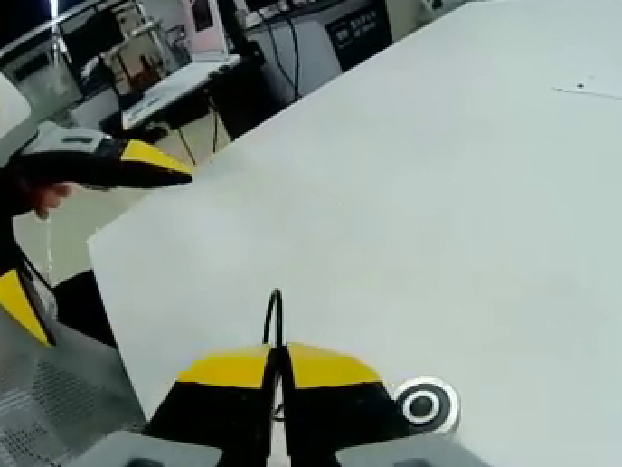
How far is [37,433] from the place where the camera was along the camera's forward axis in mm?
178

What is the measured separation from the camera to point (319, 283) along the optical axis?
316mm

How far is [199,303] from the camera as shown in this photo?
0.343 meters

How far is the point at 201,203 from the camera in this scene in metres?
0.498

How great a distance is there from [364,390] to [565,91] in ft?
1.602

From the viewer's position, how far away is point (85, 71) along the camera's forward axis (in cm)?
311.3

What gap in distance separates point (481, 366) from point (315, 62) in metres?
2.175

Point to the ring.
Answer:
[275, 315]

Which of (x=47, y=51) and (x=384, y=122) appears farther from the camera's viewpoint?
(x=47, y=51)

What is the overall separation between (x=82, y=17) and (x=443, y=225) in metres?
5.781

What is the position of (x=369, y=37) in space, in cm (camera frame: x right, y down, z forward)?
(38.7, -117.6, 210.4)

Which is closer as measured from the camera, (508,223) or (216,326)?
(508,223)

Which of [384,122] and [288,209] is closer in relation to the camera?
[288,209]

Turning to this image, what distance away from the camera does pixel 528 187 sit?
12.01 inches

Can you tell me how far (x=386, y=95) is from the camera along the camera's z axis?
57.5 centimetres

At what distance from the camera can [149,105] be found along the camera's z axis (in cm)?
68.0

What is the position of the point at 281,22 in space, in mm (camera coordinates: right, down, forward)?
(-158, -1246, 2030)

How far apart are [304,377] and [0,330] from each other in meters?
0.265
